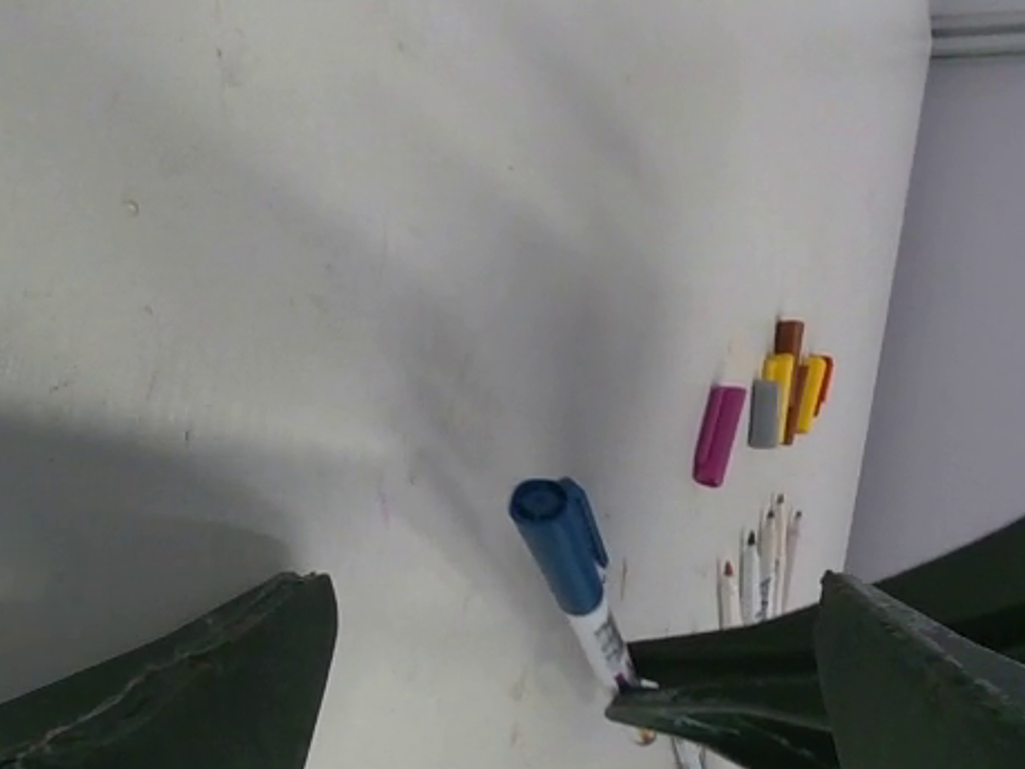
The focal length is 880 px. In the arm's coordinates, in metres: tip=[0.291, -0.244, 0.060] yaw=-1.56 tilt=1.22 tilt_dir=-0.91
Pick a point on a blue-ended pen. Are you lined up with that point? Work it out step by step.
Blue-ended pen: at (550, 510)
Spot straight below the gripper: (360, 553)
Offset right in the picture ≈ 0.016 m
Offset up in the picture ≈ 0.009 m
Picture right, in the arm's axes = (cos(yaw), sin(yaw)) = (cos(-1.56), sin(-1.56)) = (0.011, -1.000)
Picture up, in the arm's axes = (-sin(yaw), cos(yaw)) = (1.000, 0.011)
Move = offset right × picture right + offset up × picture up = 0.016 × (0.011, -1.000) + 0.009 × (1.000, 0.011) = (0.009, -0.016) m
Target = tip + move = (0.291, -0.244) + (0.009, -0.016) = (0.300, -0.260) m
Length of the move = √(0.009² + (-0.016)²) = 0.018 m
Lined up (within 0.02 m)? 0.018 < 0.02, so yes
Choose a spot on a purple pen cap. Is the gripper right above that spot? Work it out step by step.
Purple pen cap: at (729, 399)
Spot straight below the gripper: (360, 553)
Offset right in the picture ≈ 0.208 m
Offset up in the picture ≈ -0.001 m
Picture right, in the arm's axes = (cos(yaw), sin(yaw)) = (cos(-1.56), sin(-1.56)) = (0.011, -1.000)
Picture up, in the arm's axes = (-sin(yaw), cos(yaw)) = (1.000, 0.011)
Move = offset right × picture right + offset up × picture up = 0.208 × (0.011, -1.000) + (-0.001) × (1.000, 0.011) = (0.001, -0.208) m
Target = tip + move = (0.291, -0.244) + (0.001, -0.208) = (0.292, -0.452) m
Length of the move = √(0.001² + (-0.208)²) = 0.208 m
Lined up (within 0.02 m)? 0.208 ≥ 0.02, so no
